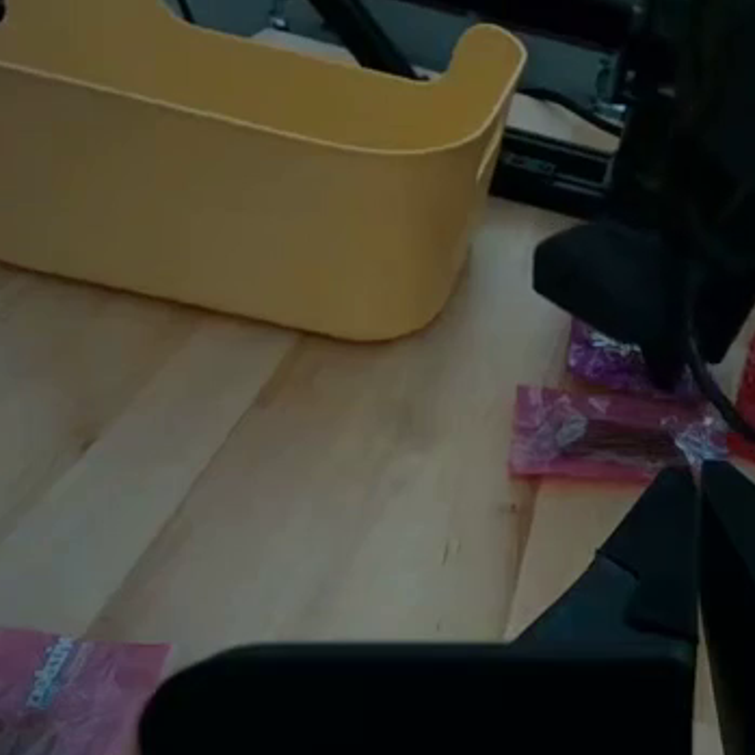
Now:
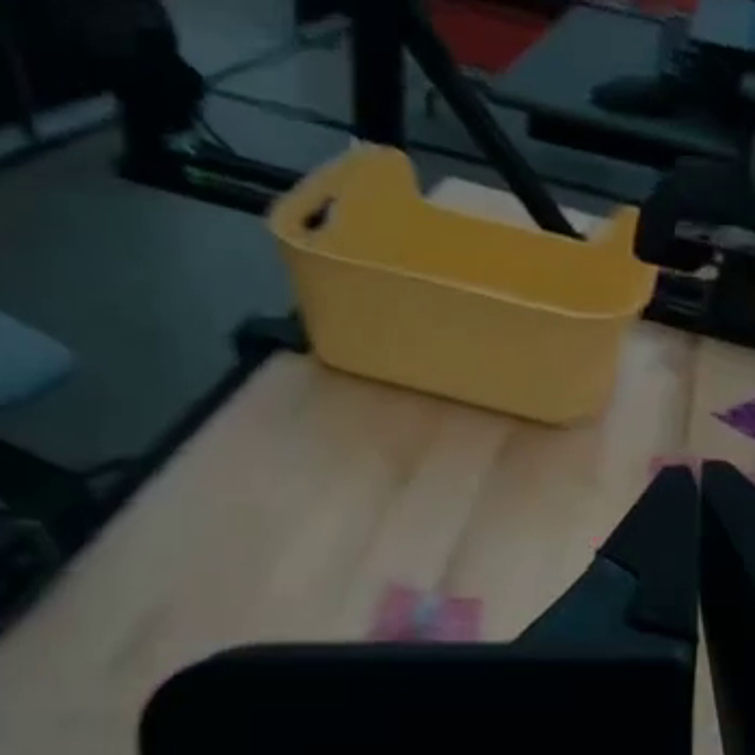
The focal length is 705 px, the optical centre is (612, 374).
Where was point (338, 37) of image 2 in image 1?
out of view
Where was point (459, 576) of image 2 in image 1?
[155, 597]
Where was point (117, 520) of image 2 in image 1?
out of view
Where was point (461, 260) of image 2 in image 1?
[247, 114]
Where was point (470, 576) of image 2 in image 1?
[176, 596]
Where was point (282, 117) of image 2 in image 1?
hidden
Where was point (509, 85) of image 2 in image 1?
out of view
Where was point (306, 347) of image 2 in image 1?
out of view
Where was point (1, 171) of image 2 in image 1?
out of view
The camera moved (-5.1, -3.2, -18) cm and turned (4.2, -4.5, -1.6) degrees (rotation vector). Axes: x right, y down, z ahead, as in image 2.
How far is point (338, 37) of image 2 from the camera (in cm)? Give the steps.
In image 1: out of view, so can't triangulate
Depth ≈ 335.5 cm
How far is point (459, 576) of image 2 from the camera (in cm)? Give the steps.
In image 1: (155, 597)
Lens distortion: small
With the camera's turn undone = (155, 597) rotated by (-4.2, 4.5, 1.6) degrees = (213, 631)
Disparity in x = 213 - 459 = -246 px
Pixels from centre = 213 - 612 = -399 px
Depth = (focal length × move right - pixels from centre × move ahead) / disparity = (705 × (-5.1) - (-399) × (-18)) / (-246) = (-3595.5 - 7182) / (-246) = -10777.5 / (-246) = 43.8 cm
